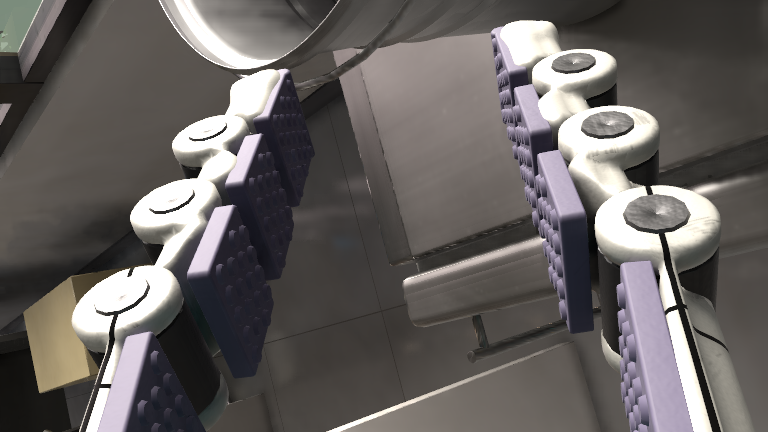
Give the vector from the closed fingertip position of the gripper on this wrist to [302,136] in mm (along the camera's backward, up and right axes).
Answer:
(-14, 1, -21)

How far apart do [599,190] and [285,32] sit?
36.8 cm

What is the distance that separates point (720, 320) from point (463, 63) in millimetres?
972

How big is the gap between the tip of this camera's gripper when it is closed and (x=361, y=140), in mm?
575

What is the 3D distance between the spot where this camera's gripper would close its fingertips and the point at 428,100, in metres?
0.50

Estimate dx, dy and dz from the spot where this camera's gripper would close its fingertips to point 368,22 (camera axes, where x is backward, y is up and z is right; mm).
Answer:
(-195, 75, -10)

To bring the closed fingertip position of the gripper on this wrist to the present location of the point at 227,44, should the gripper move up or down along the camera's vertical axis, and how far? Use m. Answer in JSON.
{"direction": "up", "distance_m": 0.081}

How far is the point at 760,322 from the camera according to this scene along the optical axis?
1282mm

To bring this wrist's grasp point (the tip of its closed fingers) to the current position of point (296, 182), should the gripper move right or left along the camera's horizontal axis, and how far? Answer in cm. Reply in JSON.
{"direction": "left", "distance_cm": 2.1}

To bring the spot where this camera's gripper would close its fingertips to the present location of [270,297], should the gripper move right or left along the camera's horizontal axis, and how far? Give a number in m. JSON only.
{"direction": "left", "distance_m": 0.022}

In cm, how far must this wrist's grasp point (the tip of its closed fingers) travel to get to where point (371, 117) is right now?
56.1

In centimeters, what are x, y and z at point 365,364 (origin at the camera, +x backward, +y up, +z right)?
(-219.5, -44.8, -5.6)

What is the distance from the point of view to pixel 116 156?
216.4 centimetres

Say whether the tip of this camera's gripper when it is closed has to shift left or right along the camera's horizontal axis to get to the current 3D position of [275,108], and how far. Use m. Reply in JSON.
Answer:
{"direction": "left", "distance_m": 0.025}

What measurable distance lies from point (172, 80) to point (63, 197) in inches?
38.19

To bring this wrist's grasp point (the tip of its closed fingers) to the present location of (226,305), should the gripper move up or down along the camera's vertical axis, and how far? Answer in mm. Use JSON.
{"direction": "down", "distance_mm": 30}

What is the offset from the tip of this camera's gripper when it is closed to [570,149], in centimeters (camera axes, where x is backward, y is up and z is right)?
(4.0, -0.7, 2.5)

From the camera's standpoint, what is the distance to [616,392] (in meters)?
1.53

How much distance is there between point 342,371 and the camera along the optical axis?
229.3 centimetres

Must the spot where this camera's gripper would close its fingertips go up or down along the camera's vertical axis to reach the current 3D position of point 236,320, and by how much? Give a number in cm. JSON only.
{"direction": "down", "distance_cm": 3.3}
